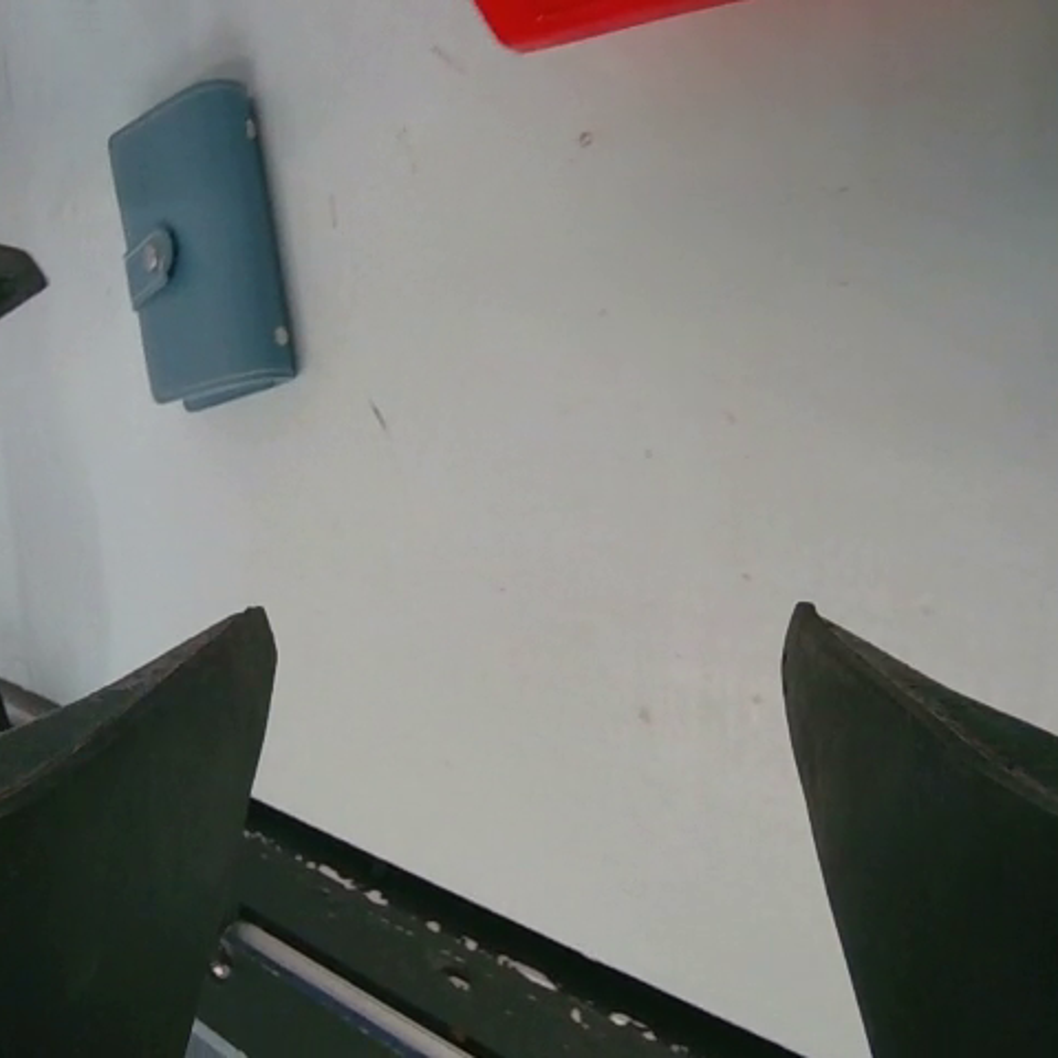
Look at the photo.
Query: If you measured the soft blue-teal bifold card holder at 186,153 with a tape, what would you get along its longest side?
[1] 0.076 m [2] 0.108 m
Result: 2
